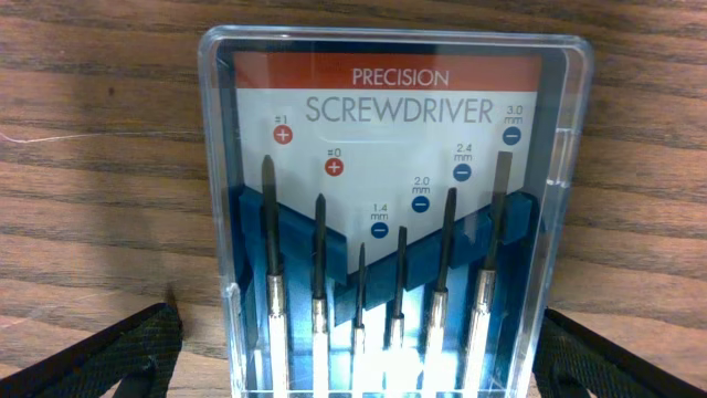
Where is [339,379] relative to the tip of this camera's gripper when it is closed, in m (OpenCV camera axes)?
(-0.004, 0.015, 0.001)

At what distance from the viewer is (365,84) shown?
0.248ft

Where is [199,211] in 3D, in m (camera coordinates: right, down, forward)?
(-0.038, 0.003, 0.087)

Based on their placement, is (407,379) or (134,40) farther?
(407,379)

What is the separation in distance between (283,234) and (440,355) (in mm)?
53

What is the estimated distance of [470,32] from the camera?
7.6 cm

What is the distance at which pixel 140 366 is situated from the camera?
0.08m

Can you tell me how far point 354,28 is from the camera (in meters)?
0.08

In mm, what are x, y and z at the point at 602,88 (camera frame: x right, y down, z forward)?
(56, -25, 81)

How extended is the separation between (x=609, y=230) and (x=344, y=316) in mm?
71

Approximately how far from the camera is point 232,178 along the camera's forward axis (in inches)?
3.19

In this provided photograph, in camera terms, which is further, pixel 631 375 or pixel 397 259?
pixel 397 259

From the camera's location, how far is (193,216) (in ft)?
0.29

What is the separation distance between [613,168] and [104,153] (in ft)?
0.40

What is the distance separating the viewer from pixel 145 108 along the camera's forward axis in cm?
7.9

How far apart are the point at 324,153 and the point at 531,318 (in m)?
0.07

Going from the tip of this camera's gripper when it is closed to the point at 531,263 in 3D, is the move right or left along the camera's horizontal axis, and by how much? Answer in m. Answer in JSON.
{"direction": "right", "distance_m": 0.044}

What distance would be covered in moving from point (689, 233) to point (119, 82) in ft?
0.47

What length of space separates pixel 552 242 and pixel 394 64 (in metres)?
0.06

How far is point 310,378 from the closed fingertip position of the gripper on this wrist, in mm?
18

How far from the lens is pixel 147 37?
75 millimetres

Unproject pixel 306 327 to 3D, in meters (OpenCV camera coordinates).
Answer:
(-0.013, 0.032, 0.091)

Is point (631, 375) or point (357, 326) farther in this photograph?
point (357, 326)

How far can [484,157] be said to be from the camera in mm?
81
